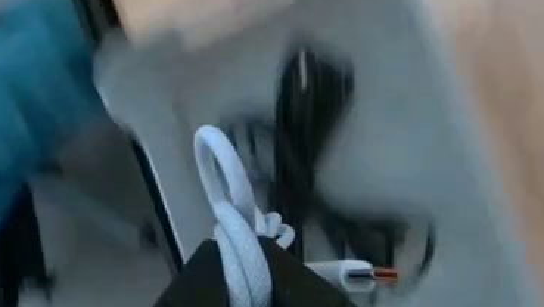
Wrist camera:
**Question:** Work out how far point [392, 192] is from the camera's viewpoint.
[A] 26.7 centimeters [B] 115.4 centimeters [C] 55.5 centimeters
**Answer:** [A] 26.7 centimeters

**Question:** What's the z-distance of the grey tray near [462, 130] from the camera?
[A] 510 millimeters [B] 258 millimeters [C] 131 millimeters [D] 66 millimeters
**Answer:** [B] 258 millimeters

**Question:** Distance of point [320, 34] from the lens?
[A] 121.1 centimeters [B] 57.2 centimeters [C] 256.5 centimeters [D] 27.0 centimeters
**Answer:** [D] 27.0 centimeters

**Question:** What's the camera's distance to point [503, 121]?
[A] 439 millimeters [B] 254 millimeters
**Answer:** [B] 254 millimeters

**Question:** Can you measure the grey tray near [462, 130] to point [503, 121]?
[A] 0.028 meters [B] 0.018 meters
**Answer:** [B] 0.018 meters

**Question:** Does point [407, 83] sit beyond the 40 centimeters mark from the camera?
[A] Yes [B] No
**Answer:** [B] No

